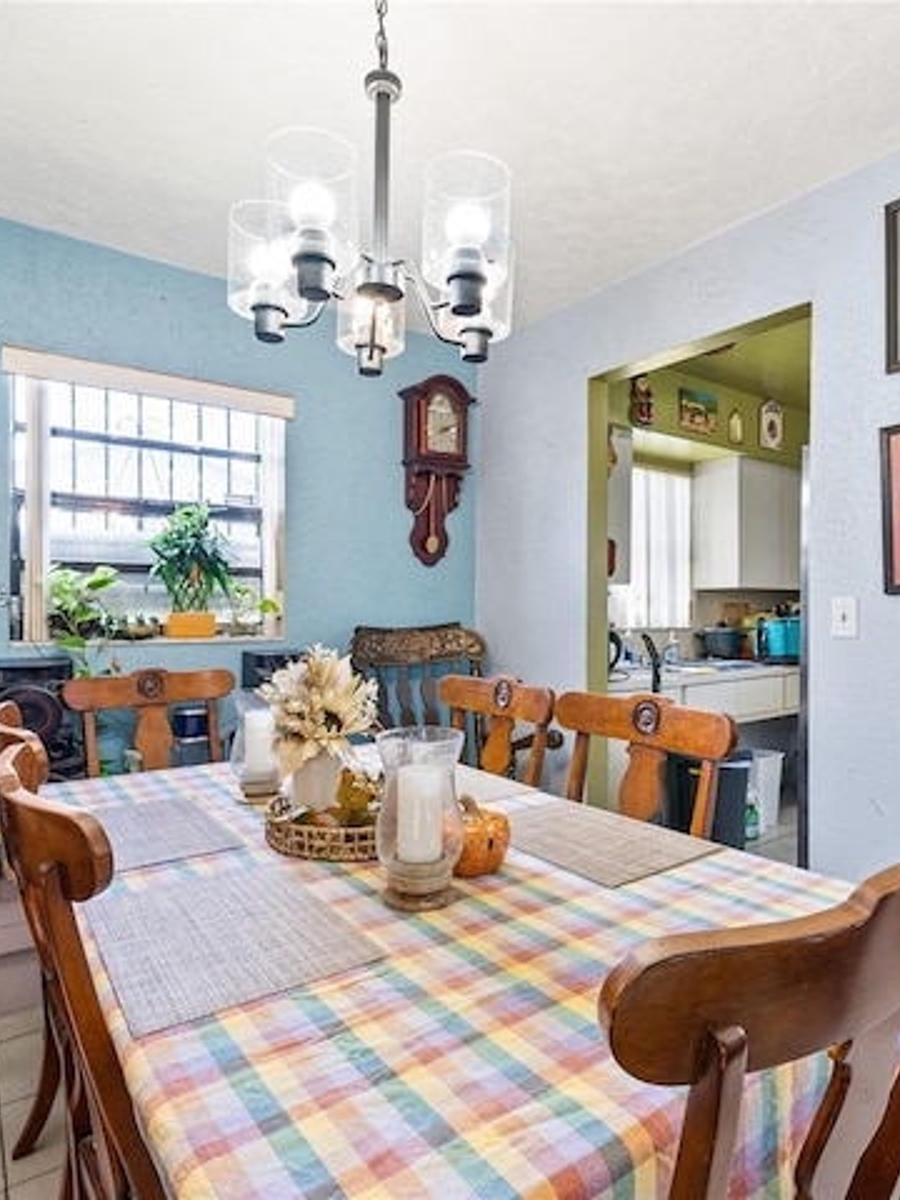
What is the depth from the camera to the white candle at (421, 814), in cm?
106.3
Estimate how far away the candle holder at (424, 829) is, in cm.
106.9
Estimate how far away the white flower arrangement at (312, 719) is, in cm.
128.9
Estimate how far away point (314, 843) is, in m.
1.27
